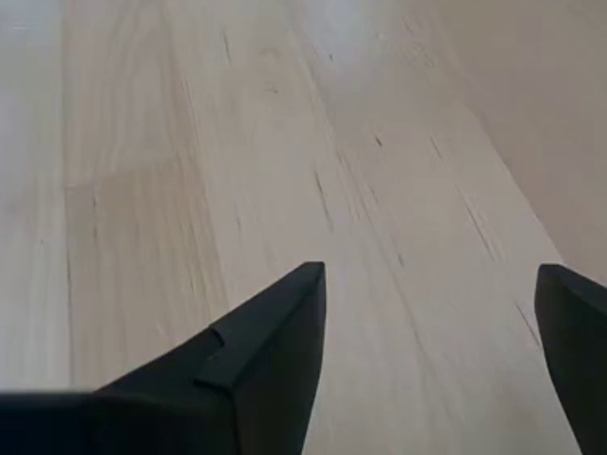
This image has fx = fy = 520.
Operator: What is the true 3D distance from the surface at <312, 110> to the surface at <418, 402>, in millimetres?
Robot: From the surface at <312, 110> to the surface at <418, 402> it is 110 mm.
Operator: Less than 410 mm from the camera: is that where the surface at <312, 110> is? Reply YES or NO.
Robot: YES.
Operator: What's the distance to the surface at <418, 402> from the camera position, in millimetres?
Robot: The camera is separated from the surface at <418, 402> by 134 mm.
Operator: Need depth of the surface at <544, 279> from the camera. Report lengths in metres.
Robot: From the lens, the surface at <544, 279> is about 0.096 m away.
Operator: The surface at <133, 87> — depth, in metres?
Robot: The camera is separated from the surface at <133, 87> by 0.223 m.
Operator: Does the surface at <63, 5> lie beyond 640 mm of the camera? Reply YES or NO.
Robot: NO.
